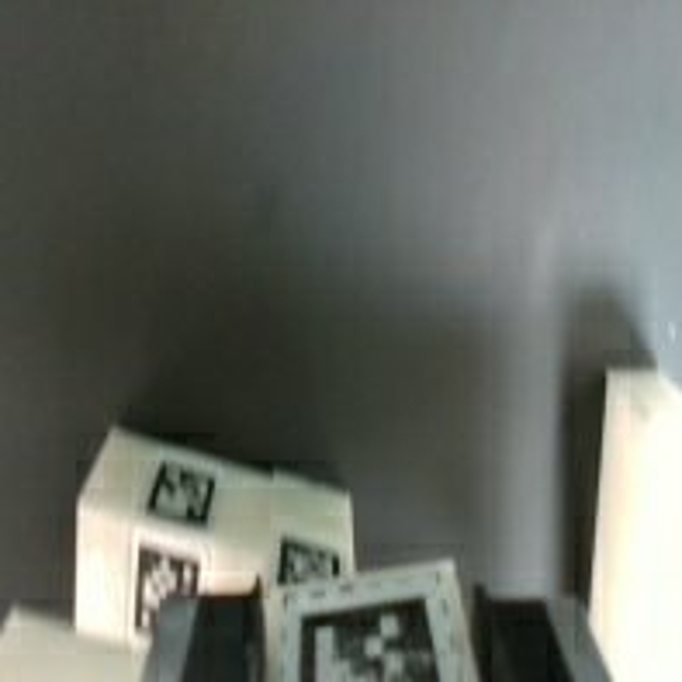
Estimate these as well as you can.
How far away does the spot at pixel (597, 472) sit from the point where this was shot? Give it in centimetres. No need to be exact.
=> 22 cm
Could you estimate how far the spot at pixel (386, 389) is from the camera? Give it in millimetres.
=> 208 mm
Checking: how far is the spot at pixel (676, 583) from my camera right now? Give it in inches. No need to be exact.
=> 8 in
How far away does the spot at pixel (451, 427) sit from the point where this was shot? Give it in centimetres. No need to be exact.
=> 21 cm
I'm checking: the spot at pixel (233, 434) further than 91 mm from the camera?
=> Yes
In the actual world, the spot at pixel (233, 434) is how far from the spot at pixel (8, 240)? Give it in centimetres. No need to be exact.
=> 9 cm
